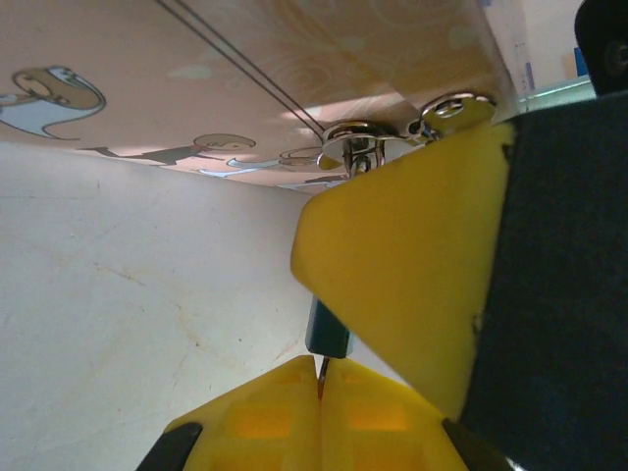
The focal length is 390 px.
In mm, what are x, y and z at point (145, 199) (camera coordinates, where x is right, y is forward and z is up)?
(-44, 101, 9)

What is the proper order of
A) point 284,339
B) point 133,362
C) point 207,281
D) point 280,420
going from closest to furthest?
point 280,420 < point 133,362 < point 207,281 < point 284,339

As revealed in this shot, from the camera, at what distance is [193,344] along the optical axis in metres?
0.108

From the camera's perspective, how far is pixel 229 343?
0.119 m

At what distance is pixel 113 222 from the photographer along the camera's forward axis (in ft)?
0.304

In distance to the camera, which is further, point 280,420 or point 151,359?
point 151,359

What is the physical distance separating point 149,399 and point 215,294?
3.3 centimetres

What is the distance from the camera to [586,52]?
111mm

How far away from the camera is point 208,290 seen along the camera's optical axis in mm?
115

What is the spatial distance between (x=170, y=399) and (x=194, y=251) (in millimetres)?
40

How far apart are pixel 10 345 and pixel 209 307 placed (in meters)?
0.049

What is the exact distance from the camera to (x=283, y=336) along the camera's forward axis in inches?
5.54

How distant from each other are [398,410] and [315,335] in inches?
1.13

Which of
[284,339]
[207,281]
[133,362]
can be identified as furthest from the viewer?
[284,339]

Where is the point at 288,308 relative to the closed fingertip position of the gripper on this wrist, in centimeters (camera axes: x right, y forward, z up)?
(-1.1, 5.2, 0.7)

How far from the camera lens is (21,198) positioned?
3.05 inches

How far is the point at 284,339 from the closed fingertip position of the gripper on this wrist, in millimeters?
49

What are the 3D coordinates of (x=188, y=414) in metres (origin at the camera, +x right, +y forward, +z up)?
(-0.022, 0.066, -0.031)

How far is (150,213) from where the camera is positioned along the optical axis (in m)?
0.101

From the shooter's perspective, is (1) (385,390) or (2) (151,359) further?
(2) (151,359)

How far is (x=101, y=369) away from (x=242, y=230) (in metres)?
0.059

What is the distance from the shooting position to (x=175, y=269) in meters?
0.106

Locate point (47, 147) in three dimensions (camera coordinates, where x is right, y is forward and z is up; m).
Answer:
(-0.056, 0.080, 0.018)

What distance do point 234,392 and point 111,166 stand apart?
6.2 centimetres

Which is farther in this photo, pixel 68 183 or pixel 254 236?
pixel 254 236

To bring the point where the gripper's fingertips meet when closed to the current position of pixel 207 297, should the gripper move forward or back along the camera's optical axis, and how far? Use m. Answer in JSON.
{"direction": "forward", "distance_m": 0.020}
